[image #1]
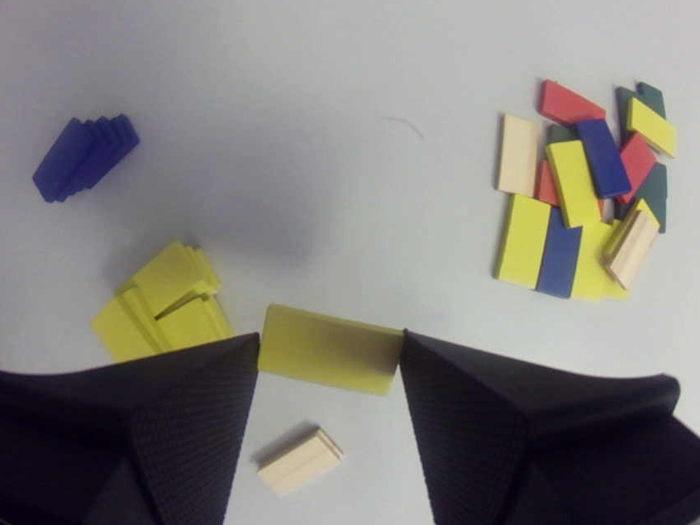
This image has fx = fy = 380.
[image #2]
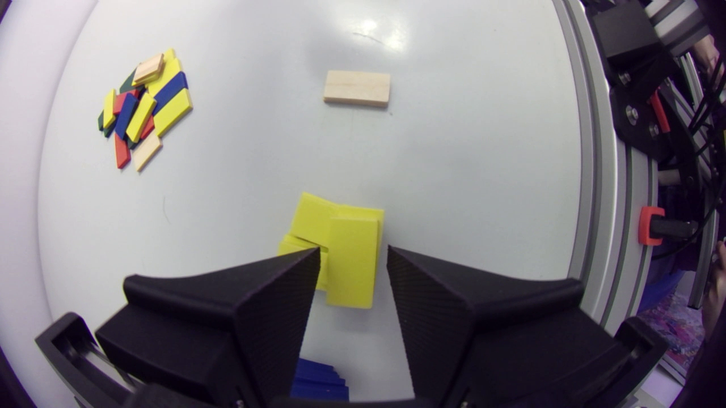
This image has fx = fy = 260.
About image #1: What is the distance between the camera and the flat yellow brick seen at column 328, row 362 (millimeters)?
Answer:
135 mm
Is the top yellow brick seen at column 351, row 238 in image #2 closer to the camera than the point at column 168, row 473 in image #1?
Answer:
no
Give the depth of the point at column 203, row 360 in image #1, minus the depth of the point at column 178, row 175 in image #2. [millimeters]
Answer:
-77 mm
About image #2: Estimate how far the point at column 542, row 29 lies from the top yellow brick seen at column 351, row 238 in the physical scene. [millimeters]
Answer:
228 mm
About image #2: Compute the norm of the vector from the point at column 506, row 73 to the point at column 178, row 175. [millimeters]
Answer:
255 mm
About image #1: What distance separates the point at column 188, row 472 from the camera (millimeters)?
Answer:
75 mm
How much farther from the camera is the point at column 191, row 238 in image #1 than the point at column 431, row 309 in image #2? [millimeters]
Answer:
109 mm
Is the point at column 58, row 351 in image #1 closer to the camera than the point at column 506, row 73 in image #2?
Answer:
no
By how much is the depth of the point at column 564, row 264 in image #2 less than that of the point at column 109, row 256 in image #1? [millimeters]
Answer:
42 mm
